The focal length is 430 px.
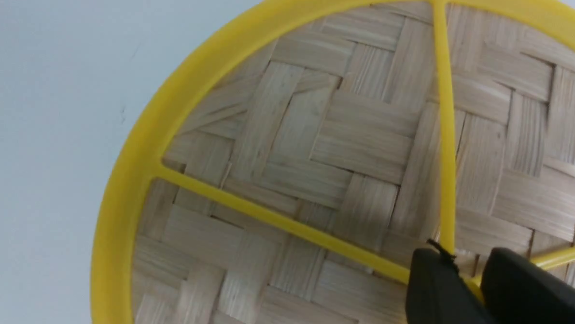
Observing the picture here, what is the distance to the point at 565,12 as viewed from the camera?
14.1cm

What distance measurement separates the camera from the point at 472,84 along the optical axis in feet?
0.445

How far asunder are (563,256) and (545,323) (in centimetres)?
4.5

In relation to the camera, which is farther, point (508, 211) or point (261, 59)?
point (261, 59)

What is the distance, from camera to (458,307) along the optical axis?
0.088m

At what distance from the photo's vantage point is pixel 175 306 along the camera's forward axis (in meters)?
0.134

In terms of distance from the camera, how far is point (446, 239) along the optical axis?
0.124m

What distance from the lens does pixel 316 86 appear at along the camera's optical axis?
13.8 centimetres

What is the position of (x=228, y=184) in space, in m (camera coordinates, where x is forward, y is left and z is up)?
(0.137, 0.018, -0.007)

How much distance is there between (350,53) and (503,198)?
6.4cm

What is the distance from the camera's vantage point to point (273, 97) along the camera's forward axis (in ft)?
0.459

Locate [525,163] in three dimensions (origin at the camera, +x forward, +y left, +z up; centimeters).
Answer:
(12.9, -7.1, 0.0)

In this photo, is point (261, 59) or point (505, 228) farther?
point (261, 59)

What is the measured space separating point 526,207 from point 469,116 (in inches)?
1.22

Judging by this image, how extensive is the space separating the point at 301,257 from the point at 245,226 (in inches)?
0.78

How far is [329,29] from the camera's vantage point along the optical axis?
0.475 ft

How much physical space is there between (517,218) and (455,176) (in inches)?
0.81

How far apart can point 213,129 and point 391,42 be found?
0.063 m

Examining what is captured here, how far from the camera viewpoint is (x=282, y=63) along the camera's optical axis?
0.144m

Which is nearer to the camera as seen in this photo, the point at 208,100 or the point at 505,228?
the point at 505,228

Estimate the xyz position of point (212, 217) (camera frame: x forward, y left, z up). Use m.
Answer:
(0.137, 0.024, -0.017)
